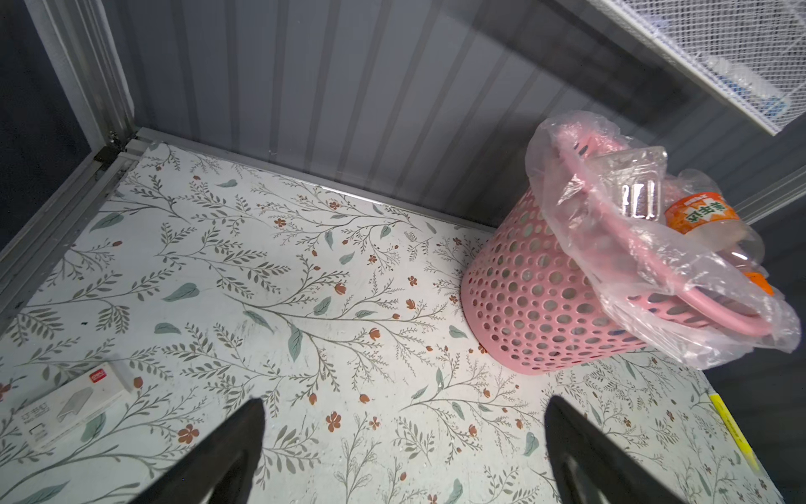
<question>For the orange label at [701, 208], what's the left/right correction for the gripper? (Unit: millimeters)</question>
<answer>Right: 339mm</answer>
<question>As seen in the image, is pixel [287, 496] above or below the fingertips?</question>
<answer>Below</answer>
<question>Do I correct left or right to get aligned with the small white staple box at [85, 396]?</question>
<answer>Left</answer>
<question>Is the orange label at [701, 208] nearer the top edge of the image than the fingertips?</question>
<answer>Yes</answer>
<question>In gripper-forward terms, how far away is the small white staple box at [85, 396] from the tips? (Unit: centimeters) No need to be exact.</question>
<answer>~10cm</answer>
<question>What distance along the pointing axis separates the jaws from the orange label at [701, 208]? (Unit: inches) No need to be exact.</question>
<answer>~9in</answer>
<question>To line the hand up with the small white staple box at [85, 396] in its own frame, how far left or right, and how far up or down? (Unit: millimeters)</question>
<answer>Left: 254mm, then down: 110mm</answer>
